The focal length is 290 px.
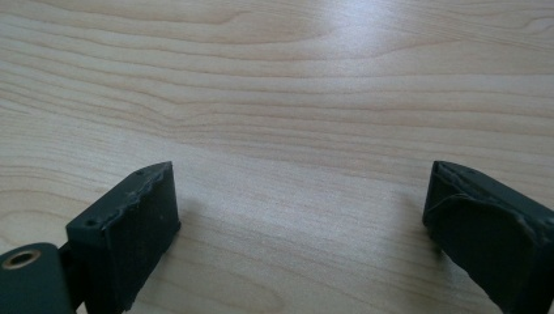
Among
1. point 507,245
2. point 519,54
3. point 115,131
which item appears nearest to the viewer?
point 507,245

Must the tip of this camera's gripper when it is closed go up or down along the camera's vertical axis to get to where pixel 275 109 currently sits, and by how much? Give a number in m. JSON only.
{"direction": "up", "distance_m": 0.027}

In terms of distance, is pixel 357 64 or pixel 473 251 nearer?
pixel 473 251

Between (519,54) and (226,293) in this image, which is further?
(519,54)

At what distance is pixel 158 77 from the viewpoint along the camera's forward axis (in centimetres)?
13.2

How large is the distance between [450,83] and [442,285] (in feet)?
0.293

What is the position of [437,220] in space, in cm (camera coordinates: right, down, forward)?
(4.7, 1.9, 8.3)

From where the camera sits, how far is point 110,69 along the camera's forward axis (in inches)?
5.28

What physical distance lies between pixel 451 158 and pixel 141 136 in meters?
0.126

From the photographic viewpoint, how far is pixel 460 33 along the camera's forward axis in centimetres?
14.6

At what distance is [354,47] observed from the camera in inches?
5.54

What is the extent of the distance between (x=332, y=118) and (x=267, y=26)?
0.065m

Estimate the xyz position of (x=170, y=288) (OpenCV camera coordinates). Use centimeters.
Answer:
(-3.4, 4.2, 9.1)

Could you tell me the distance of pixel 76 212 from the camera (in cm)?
10.1

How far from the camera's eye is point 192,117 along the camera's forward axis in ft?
0.398

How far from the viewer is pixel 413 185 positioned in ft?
0.353

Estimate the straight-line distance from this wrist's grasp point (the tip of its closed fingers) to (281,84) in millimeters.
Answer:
44

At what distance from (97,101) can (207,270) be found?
0.294 feet

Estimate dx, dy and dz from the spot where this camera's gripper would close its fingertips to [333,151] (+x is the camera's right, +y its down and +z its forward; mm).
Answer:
(14, -9, 2)

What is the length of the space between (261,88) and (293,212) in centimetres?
5.9

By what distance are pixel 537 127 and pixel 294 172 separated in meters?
0.106

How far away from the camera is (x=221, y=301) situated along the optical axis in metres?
0.089

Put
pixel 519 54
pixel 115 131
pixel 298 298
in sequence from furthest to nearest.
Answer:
1. pixel 519 54
2. pixel 115 131
3. pixel 298 298

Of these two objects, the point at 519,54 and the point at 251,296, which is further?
the point at 519,54

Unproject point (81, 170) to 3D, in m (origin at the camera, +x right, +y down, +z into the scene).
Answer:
(-0.076, 0.005, 0.109)

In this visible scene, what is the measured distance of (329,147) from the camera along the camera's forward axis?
0.377 feet

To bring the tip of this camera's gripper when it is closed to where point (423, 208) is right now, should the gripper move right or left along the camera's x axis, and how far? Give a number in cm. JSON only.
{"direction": "right", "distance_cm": 4.5}
